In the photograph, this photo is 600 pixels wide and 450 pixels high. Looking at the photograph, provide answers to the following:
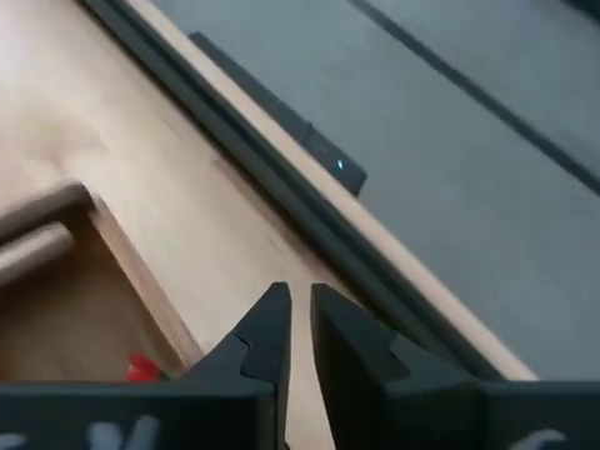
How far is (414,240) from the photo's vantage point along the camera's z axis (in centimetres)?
120.4

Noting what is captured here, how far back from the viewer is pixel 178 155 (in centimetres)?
23.6

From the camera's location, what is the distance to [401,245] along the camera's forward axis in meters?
0.238

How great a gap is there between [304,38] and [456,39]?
2.044ft

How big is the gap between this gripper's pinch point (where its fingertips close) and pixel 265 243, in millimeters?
116

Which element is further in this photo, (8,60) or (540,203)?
(540,203)

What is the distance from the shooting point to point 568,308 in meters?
1.203

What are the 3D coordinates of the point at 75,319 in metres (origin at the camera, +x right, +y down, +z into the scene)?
(-0.102, 0.043, 0.174)

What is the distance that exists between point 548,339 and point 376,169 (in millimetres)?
659

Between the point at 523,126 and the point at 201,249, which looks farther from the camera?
the point at 523,126

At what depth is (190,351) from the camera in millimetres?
178

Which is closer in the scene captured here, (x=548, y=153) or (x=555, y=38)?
(x=548, y=153)

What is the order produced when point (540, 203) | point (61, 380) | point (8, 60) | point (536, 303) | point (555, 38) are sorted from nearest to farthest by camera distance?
point (61, 380) → point (8, 60) → point (536, 303) → point (540, 203) → point (555, 38)

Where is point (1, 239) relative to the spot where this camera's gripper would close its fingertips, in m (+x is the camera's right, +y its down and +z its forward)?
(-0.107, -0.014, 0.026)

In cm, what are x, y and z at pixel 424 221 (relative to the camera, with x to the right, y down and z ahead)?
(36.4, -0.9, 124.4)

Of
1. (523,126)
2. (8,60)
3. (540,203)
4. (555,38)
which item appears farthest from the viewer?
(555,38)

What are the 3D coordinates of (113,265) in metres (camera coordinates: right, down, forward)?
(-0.090, 0.020, 0.187)

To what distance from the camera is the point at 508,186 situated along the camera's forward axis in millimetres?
1378

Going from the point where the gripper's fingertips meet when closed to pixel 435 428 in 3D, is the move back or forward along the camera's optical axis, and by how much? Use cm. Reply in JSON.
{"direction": "back", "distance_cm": 6.3}

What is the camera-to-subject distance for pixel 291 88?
1.400 m

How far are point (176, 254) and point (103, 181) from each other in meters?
0.061

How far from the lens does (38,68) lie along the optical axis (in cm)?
24.2

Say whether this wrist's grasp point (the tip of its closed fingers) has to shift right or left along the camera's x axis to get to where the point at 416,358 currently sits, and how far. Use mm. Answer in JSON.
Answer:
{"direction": "right", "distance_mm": 19}

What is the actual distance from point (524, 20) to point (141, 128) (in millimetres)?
2062

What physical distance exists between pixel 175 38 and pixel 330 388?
0.254 metres

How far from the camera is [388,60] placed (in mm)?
1567

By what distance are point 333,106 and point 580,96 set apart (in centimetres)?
99.4
